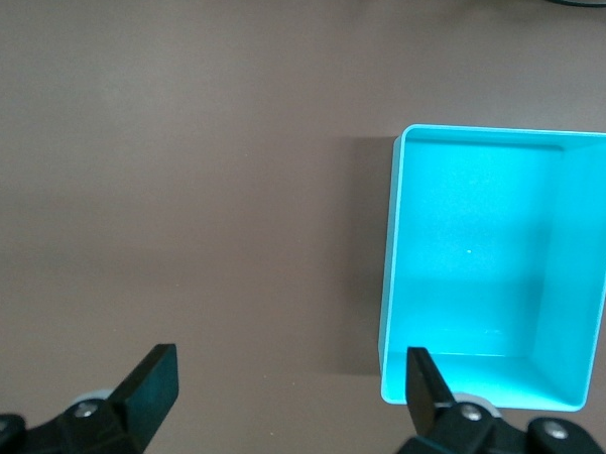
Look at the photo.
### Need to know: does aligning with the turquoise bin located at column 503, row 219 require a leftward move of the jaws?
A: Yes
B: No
B

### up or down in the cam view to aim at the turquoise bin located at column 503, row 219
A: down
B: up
B

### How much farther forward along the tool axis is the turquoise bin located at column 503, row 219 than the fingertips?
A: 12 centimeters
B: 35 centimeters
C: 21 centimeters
B

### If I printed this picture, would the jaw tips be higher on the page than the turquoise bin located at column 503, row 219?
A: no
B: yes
A

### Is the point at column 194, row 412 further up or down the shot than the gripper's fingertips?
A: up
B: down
B

